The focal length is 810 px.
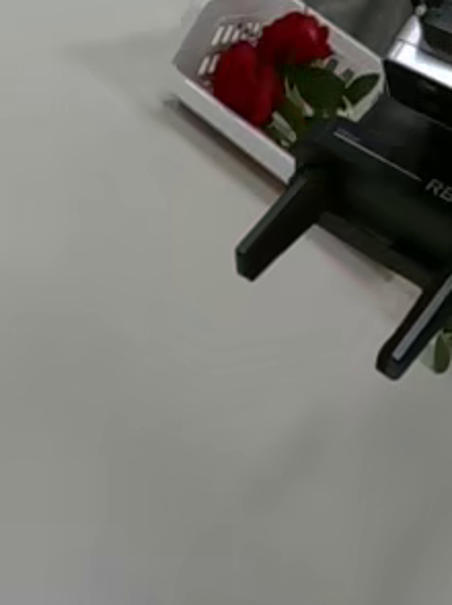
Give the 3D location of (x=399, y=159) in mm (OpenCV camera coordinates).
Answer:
(81, -67, 377)

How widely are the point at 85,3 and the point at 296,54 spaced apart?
0.900 feet

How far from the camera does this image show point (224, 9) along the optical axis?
85.1cm

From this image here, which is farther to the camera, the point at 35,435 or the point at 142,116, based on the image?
the point at 142,116

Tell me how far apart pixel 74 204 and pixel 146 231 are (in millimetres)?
64

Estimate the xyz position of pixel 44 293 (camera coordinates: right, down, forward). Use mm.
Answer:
(-122, -7, 540)

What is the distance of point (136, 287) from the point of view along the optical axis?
23.46 inches

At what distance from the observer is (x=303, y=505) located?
52.5cm

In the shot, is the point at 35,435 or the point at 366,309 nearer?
the point at 35,435

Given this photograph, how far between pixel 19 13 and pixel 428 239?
0.624 meters

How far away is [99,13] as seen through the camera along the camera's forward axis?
943 mm

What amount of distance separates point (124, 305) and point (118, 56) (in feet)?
1.363

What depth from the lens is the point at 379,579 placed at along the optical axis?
514mm

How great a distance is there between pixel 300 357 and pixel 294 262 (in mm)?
130

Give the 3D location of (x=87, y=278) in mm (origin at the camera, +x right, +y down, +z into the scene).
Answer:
(-99, -17, 574)

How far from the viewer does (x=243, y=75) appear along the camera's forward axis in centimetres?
83.3

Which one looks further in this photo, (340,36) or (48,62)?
(340,36)

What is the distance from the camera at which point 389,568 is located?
52.6 cm

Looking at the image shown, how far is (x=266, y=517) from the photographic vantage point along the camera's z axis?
501mm

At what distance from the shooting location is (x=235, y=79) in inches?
33.18

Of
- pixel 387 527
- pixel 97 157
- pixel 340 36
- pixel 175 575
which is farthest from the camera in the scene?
pixel 340 36

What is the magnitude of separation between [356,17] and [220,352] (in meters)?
0.884

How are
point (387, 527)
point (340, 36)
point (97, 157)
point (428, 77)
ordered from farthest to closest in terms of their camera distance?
point (340, 36) > point (97, 157) > point (387, 527) > point (428, 77)
